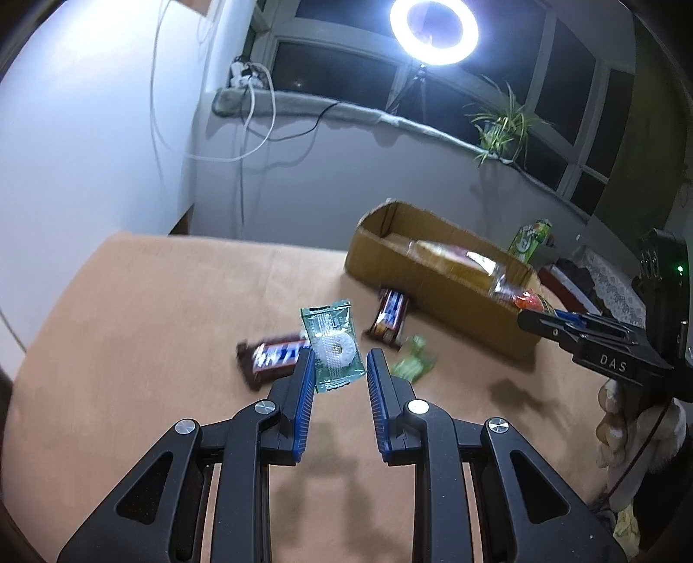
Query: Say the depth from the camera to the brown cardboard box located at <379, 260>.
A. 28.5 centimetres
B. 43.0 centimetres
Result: A
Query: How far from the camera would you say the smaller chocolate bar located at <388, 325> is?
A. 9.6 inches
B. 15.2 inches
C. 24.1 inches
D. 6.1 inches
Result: A
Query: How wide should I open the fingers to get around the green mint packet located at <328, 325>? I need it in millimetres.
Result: 20 millimetres
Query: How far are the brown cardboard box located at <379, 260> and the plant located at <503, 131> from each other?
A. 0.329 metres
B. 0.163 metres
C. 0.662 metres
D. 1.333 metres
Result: C
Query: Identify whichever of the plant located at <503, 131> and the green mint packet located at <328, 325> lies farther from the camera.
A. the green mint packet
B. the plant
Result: B
